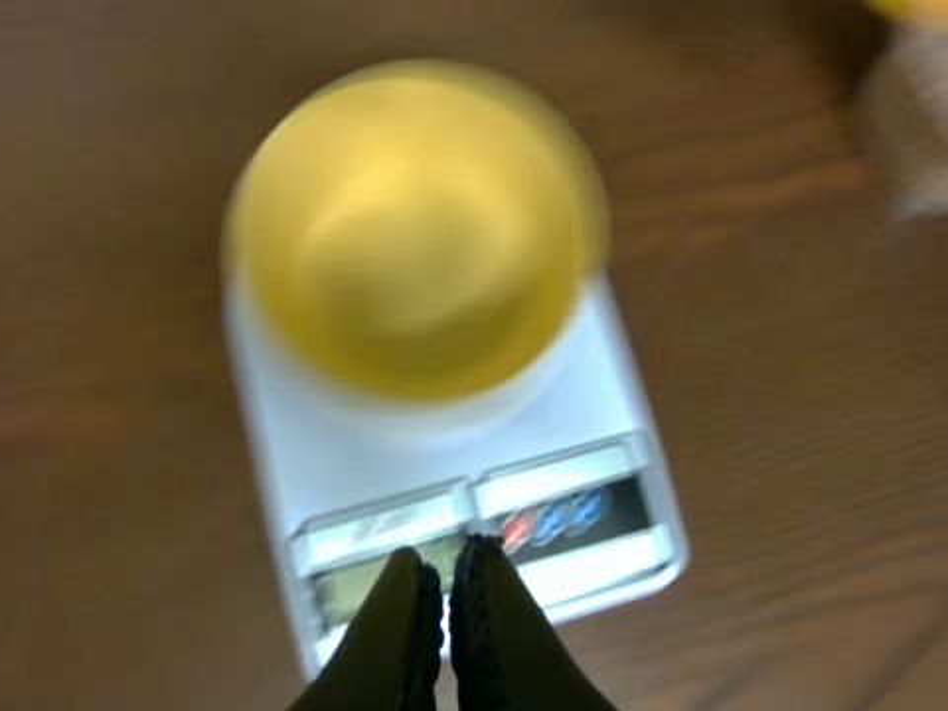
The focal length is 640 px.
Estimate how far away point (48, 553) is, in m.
0.260
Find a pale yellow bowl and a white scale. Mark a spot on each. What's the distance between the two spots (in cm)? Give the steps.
Pale yellow bowl: at (417, 228), depth ≈ 25.3 cm
White scale: at (550, 476), depth ≈ 25.7 cm
Difference in the image plane ≈ 11.2 cm
Depth difference = 25.7 - 25.3 = 0.4 cm
Straight-line distance = sqrt(difference in the image plane^2 + depth difference^2) = sqrt(11.2^2 + 0.4^2) = 11.2 cm
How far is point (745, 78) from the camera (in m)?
0.328
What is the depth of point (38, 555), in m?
0.260
